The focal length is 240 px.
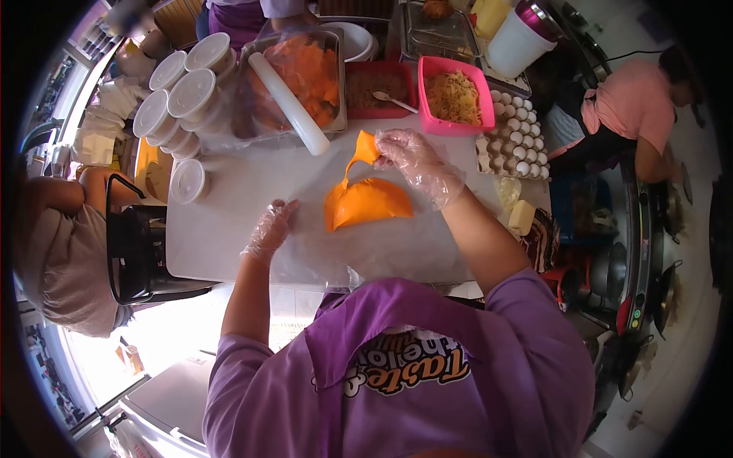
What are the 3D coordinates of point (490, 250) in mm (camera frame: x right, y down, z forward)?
(177, 23, 316)

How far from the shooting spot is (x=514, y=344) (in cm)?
18.8

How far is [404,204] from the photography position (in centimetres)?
53.9

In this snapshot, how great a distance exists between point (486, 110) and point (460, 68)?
5.81 inches

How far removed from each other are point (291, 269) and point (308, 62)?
1.566ft

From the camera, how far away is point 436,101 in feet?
1.65

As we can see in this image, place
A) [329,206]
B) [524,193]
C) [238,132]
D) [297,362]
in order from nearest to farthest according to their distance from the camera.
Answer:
[297,362], [238,132], [329,206], [524,193]

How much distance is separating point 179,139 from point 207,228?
0.824 ft

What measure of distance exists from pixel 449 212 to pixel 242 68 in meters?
0.56

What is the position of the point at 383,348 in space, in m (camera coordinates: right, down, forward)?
(0.014, 0.125, 0.237)

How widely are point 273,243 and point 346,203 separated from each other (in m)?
0.19

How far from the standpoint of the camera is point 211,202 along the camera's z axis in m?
0.51

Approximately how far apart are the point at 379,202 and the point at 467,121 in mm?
317

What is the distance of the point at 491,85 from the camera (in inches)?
21.67

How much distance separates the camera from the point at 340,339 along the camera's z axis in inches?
9.46

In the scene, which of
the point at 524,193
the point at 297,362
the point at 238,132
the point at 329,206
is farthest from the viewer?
the point at 524,193

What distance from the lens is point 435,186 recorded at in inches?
11.85

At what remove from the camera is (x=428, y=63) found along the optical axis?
0.50 meters

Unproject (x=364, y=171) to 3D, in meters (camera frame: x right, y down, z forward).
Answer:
(-0.016, -0.154, 0.558)

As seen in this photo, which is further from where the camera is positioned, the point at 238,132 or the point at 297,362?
the point at 238,132

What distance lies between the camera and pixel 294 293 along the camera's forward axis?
1217 mm

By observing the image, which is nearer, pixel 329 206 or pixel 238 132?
pixel 238 132
